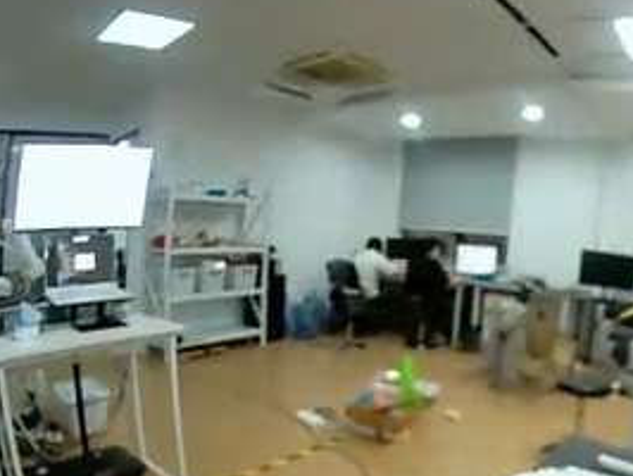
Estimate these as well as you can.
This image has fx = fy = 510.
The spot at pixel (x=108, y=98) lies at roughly 4.96 meters from the camera.
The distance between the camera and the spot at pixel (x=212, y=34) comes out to 3.62 meters.
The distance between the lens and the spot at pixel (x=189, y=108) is 4.87 meters.
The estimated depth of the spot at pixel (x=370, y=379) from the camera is 3.80 meters.
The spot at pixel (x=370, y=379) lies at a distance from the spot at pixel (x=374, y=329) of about 1.75 meters.
